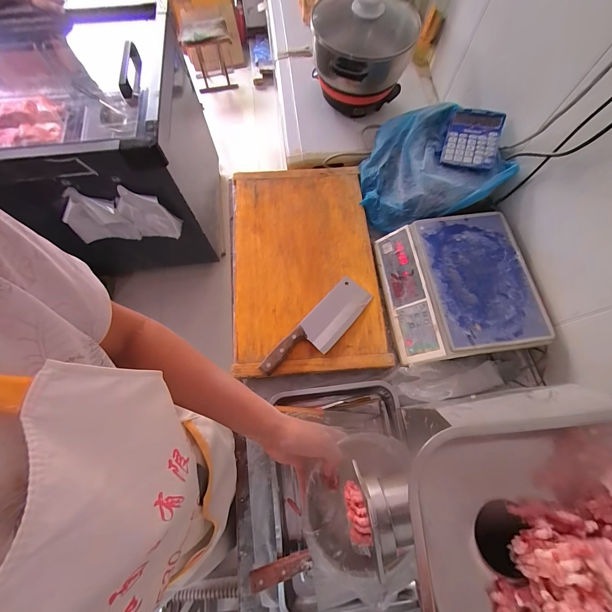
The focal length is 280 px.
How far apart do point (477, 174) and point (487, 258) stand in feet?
0.688

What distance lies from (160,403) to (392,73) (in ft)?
3.111

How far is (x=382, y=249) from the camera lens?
74.6 cm

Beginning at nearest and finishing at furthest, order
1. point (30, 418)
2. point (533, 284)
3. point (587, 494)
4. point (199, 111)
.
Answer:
point (30, 418) → point (587, 494) → point (533, 284) → point (199, 111)

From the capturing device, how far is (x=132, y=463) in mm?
242

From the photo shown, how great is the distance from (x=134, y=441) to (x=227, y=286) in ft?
4.922

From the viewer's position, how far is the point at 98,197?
3.332 ft

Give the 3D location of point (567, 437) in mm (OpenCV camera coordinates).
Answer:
(262, 131, 279)

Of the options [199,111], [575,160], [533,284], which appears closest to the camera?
[575,160]

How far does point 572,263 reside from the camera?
22.02 inches

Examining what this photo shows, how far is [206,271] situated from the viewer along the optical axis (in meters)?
1.699

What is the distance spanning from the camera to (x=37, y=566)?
0.508ft

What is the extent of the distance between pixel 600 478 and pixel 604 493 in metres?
0.011

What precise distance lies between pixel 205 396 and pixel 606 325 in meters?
0.715

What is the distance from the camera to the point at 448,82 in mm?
920

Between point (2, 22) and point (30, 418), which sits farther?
point (2, 22)

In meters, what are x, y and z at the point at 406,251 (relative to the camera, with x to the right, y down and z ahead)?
(0.248, -0.134, 0.688)

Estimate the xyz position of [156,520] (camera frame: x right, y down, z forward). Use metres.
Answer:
(-0.142, 0.204, 0.265)

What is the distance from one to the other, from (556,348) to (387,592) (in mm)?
581

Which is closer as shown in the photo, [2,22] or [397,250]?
[397,250]

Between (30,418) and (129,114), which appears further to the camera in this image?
(129,114)

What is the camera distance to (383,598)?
372 millimetres

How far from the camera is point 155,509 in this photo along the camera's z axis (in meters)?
0.268
